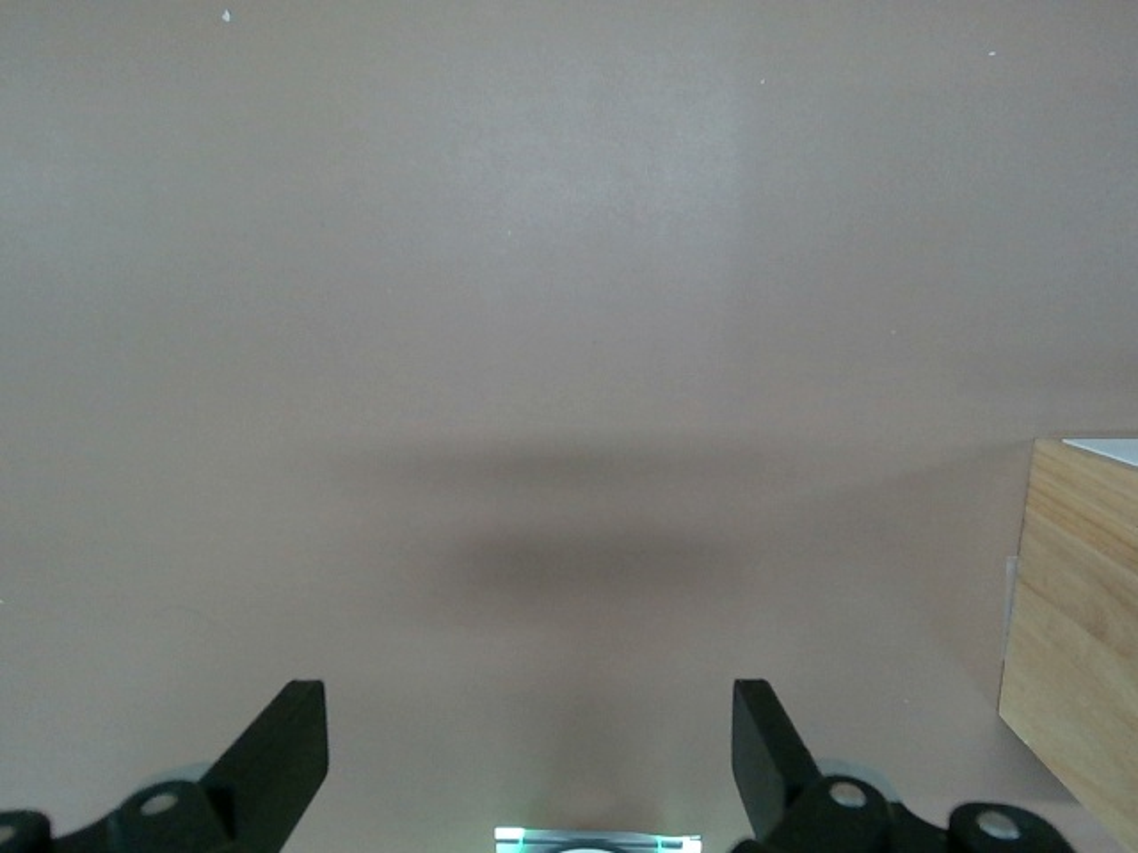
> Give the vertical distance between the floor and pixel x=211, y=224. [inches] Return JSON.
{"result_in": 0.0}
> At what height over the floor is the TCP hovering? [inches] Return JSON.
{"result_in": 16.2}
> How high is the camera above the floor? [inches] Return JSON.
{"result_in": 21.9}
